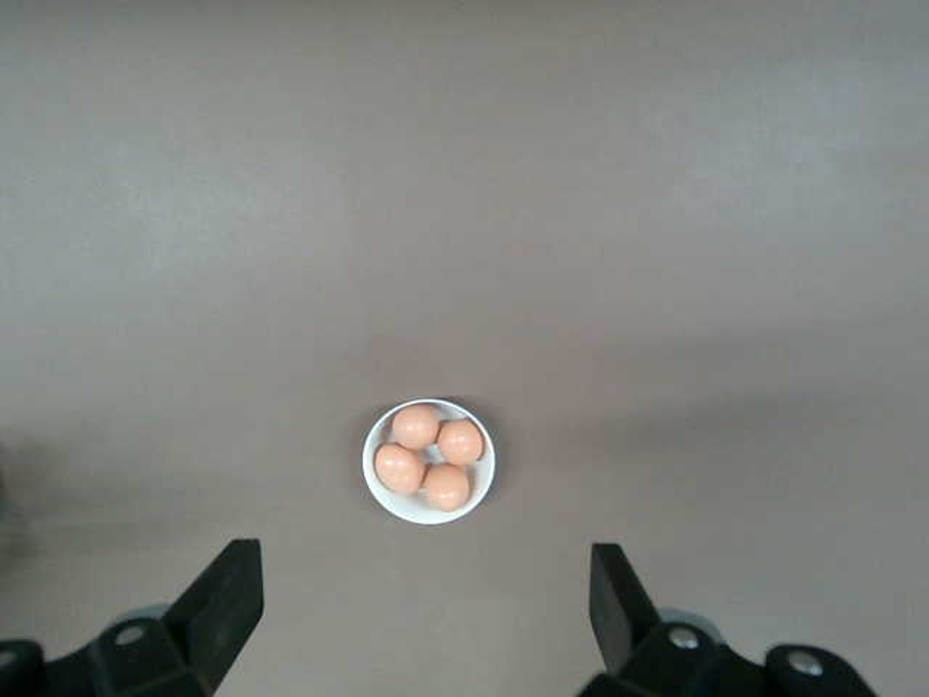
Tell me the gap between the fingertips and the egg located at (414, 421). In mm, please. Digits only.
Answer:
331
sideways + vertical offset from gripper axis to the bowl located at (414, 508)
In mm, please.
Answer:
left 36, then down 129
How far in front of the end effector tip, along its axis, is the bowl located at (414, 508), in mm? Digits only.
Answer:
347
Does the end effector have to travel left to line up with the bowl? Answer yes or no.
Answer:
Yes
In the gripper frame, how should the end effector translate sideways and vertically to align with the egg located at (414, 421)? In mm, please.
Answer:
left 33, then down 41
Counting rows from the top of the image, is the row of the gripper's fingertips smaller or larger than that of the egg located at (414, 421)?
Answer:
Larger
